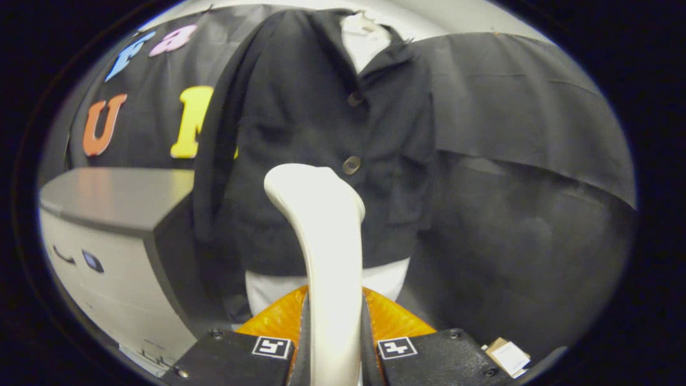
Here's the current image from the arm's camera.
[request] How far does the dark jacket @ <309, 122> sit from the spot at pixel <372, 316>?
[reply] 25.9 cm
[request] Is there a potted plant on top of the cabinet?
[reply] No, there isn't.
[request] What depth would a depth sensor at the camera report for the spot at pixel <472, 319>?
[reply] 41.8 cm
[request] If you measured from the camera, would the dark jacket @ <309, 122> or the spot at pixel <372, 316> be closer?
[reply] The spot at pixel <372, 316>
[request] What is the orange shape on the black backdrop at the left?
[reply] It is a letter U.
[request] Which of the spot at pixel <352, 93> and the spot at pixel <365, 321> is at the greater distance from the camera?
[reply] The spot at pixel <352, 93>
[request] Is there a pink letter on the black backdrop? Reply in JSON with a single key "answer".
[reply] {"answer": "yes"}
